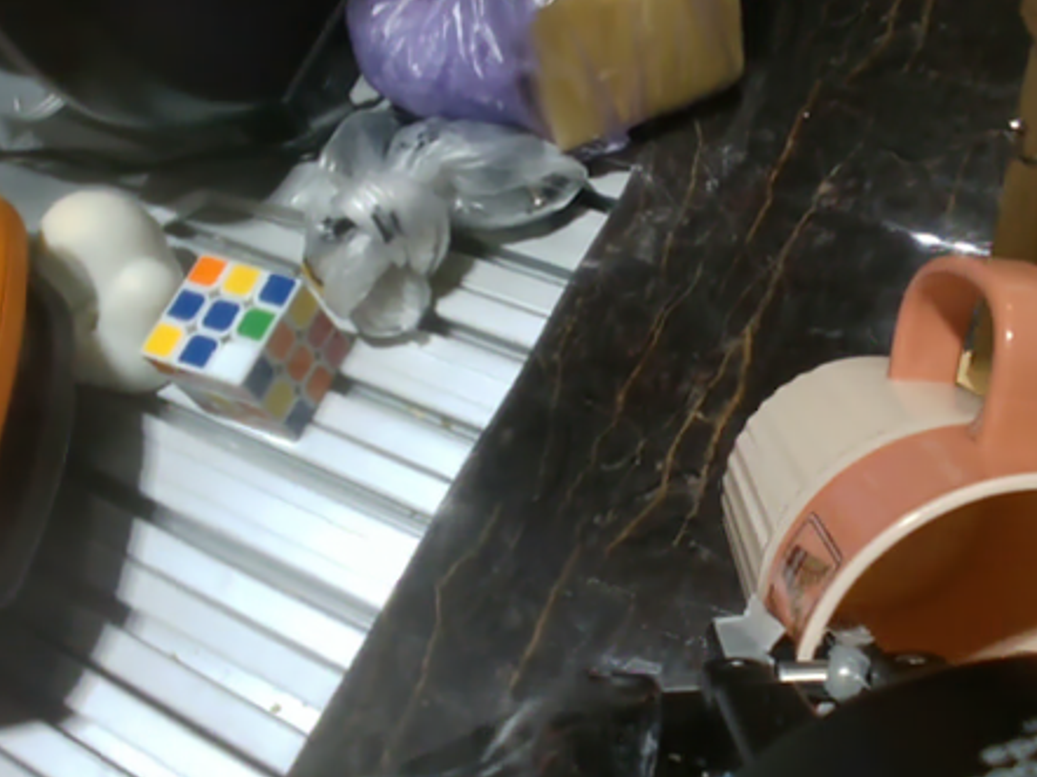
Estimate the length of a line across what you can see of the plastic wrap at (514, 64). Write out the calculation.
Real size ≈ 18.2 cm
Endpoints: (360, 64), (742, 64)
Size in pixels = 742 − 360 = 382 px
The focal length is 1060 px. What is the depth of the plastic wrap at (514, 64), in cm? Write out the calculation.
Depth = focal length × real size / size in pixels = 1060 × 18.2 / 382 = 50.5 cm
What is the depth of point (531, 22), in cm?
45.6
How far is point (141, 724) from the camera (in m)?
0.44
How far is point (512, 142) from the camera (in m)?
0.49
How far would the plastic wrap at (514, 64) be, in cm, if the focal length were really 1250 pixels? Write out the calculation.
Depth = focal length × real size / size in pixels = 1250 × 18.2 / 382 = 59.6 cm
